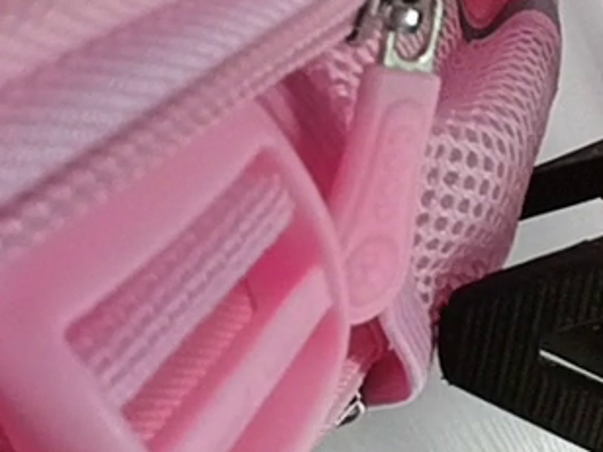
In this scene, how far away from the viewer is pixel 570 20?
335 millimetres

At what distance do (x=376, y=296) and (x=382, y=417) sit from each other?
0.094m

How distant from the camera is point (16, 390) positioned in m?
0.045

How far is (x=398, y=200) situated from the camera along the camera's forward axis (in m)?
0.081

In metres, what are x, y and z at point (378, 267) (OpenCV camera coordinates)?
(0.009, 0.005, 0.080)

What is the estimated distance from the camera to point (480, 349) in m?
0.103

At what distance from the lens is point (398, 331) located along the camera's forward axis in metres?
0.095

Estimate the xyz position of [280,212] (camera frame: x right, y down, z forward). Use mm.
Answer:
(-2, -1, 65)

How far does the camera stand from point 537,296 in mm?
101

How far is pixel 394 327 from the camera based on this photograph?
94 mm

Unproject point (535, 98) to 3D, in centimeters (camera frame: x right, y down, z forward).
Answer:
(4.8, -2.5, 12.9)

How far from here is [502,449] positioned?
201mm

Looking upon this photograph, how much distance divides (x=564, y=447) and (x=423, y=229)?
176 millimetres

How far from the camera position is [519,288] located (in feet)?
0.331
